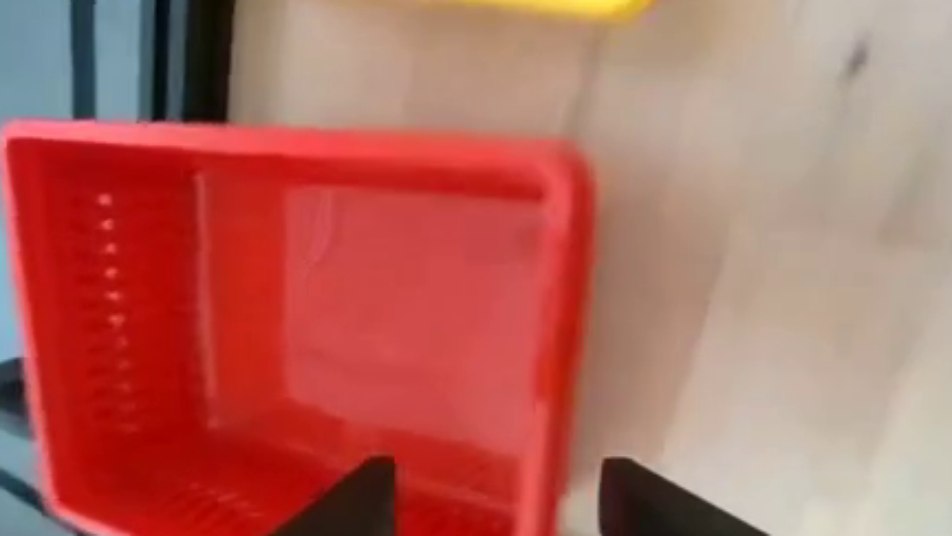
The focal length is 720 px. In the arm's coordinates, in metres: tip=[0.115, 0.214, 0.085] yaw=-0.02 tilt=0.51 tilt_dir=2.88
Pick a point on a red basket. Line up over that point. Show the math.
Red basket: pixel (303, 384)
Spot straight below the gripper: (569, 438)
Error right in the picture ~ -0.111 m
Error up in the picture ~ -0.014 m (as if seen from straight overhead; perspective puts the point's pixel above the landing spot)
Picture right, in the arm's axes = (cos(yaw), sin(yaw)) = (cos(-0.02), sin(-0.02)) = (1.000, -0.020)
Picture up, in the arm's axes = (-sin(yaw), cos(yaw)) = (0.020, 1.000)
Move = error right * picture right + error up * picture up = -0.111 * (1.000, -0.020) + (-0.014) * (0.020, 1.000) = (-0.111, -0.012) m
Target = tip + move = (0.115, 0.214) + (-0.111, -0.012) = (0.004, 0.202) m
Length of the move = sqrt((-0.111)**2 + (-0.012)**2) = 0.112 m
Lined up before the move (within 0.02 m)? 0.112 >= 0.02, so no
